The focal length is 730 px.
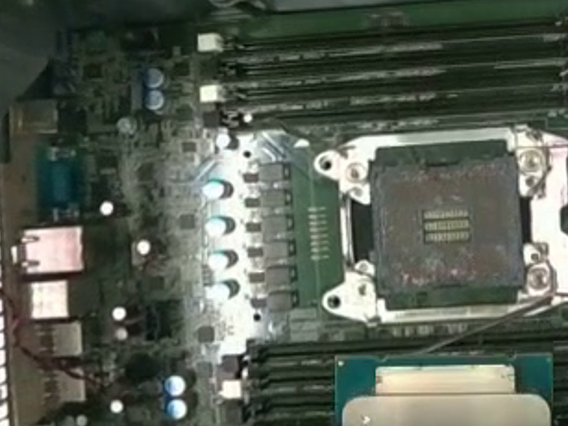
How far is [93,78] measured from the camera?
32.1 cm

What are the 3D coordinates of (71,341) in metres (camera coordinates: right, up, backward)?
(-0.082, -0.050, -0.308)

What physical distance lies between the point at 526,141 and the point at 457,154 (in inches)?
1.11

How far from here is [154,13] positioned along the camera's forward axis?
0.301 metres

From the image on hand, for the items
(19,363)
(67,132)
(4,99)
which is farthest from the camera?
(67,132)

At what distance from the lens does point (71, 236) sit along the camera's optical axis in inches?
11.50

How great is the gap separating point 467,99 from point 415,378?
167mm

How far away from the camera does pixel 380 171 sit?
29.3 cm

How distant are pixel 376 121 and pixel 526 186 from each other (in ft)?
0.217

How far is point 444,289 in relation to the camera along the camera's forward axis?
29.0 cm

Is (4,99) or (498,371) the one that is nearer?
(498,371)

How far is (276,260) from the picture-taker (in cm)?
30.4

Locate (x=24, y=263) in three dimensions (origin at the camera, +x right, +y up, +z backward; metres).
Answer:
(-0.096, -0.019, -0.295)

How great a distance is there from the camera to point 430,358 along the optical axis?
0.491 ft

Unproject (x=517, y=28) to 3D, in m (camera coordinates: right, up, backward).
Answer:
(0.094, 0.074, -0.281)

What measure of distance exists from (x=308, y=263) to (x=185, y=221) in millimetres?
53

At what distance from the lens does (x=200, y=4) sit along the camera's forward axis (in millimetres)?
293

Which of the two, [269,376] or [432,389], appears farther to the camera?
[269,376]

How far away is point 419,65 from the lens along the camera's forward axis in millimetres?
291

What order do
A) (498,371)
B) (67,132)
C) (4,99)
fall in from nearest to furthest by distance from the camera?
(498,371), (4,99), (67,132)

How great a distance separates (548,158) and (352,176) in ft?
0.259

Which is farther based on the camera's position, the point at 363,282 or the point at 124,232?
the point at 124,232

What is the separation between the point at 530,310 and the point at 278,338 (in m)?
0.103
